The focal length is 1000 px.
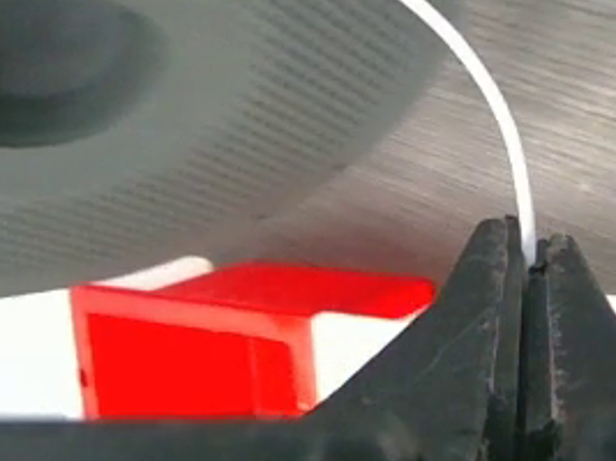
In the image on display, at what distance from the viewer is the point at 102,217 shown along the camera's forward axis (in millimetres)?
294

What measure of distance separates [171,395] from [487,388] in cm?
35.0

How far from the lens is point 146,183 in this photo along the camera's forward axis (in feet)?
0.931

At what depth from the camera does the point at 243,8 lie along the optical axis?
230 mm

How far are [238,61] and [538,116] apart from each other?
0.430 feet

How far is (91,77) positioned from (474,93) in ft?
0.486

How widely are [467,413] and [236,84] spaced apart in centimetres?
18.2

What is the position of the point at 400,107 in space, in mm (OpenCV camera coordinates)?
(25, -33, 272)

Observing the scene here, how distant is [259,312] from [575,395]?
0.255 meters

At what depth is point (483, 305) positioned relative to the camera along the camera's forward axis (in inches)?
4.30

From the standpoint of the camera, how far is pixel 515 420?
0.083m

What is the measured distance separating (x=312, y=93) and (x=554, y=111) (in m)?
0.109

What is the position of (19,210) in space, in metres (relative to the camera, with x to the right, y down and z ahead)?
(-0.071, -0.006, 0.281)

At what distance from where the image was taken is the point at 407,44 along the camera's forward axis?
25.2cm

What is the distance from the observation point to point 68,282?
0.322 metres

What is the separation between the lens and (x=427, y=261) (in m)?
0.384

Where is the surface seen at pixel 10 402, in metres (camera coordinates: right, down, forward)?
(-0.133, 0.078, 0.519)

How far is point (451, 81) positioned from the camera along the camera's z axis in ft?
1.179
